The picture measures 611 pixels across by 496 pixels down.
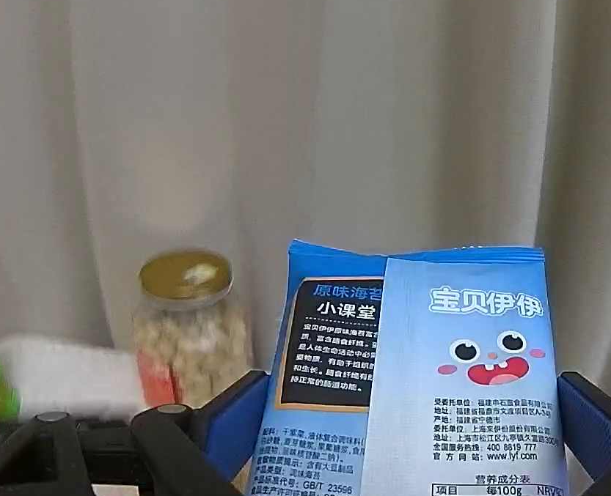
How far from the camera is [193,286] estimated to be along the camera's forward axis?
48.5 centimetres

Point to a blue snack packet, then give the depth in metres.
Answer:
(411, 386), 0.126 metres

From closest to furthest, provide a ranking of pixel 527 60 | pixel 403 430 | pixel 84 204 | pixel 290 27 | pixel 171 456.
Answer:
pixel 171 456, pixel 403 430, pixel 527 60, pixel 290 27, pixel 84 204

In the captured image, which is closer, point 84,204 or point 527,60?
point 527,60

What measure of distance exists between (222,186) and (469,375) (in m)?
0.436

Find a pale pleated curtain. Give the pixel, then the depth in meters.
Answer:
(404, 12), 0.427 meters

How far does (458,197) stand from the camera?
1.519 feet

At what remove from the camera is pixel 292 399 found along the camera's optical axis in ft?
0.428

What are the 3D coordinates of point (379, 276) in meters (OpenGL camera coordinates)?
(0.021, -0.008, -0.151)

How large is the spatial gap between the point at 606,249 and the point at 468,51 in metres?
0.197

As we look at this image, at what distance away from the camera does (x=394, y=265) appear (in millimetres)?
152

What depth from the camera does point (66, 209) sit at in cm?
57.9

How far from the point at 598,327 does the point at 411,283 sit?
0.360m

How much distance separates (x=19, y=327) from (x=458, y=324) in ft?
2.105

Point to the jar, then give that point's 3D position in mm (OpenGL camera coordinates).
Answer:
[188, 334], at (-109, -78, -491)

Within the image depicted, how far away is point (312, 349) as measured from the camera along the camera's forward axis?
0.139 meters

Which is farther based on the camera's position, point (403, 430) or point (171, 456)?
point (403, 430)

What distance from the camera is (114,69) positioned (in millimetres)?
482

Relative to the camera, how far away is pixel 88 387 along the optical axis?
550 mm

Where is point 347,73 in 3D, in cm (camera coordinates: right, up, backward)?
(3.2, 14.8, -44.7)
